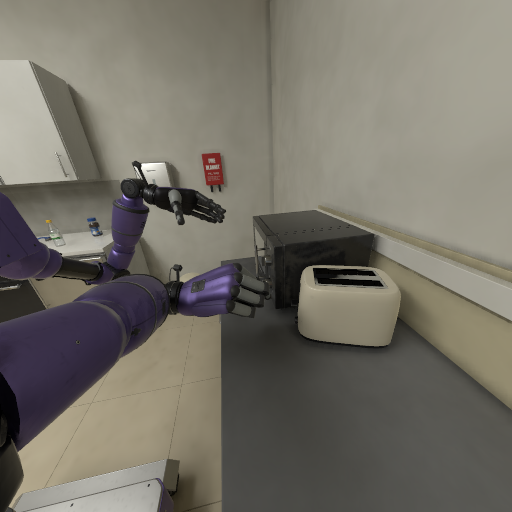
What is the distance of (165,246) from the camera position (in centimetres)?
218.4

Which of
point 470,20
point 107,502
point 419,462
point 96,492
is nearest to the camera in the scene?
point 419,462

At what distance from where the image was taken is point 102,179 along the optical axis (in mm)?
1832

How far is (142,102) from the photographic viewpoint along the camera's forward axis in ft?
5.445

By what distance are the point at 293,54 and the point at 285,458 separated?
6.242 feet

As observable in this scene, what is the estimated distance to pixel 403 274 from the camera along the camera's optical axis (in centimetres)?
62.4

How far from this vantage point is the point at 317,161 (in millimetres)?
1108

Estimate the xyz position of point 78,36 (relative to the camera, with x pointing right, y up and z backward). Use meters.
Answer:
(-1.334, 1.649, -1.449)

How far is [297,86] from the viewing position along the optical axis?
1.242 meters

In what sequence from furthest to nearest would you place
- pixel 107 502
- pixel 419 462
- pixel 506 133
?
pixel 107 502
pixel 506 133
pixel 419 462

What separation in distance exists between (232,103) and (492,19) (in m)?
1.809

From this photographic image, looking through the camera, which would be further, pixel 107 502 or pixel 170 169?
pixel 170 169

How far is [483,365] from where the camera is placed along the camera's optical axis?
445mm

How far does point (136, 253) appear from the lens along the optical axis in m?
2.016

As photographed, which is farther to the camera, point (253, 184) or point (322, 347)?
point (253, 184)

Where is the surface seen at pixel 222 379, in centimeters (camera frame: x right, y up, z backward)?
(-8.8, -32.3, -50.5)

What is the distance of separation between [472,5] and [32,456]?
2469 millimetres

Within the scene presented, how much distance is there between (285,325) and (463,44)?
2.691 feet

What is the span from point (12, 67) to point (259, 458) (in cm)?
239.4

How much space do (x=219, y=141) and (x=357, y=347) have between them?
200.4cm

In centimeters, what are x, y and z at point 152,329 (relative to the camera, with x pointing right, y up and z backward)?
(-18.4, -13.1, -34.3)

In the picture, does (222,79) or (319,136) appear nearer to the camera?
(319,136)

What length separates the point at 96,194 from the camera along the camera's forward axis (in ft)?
6.137
